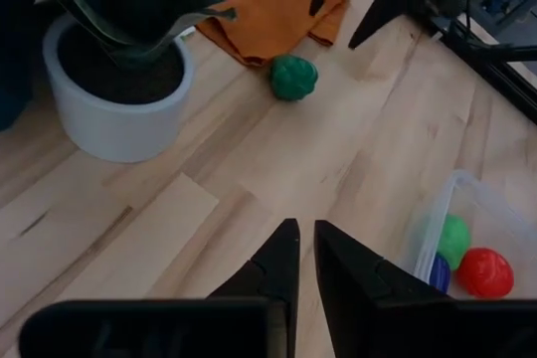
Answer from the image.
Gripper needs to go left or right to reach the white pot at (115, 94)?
Left.
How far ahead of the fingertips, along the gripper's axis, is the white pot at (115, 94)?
4.7 inches.
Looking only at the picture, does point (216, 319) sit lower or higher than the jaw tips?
Lower.
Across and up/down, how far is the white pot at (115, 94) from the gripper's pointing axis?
Left by 4.6 inches / up by 1.5 inches.
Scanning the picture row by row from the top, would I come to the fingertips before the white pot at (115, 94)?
No.
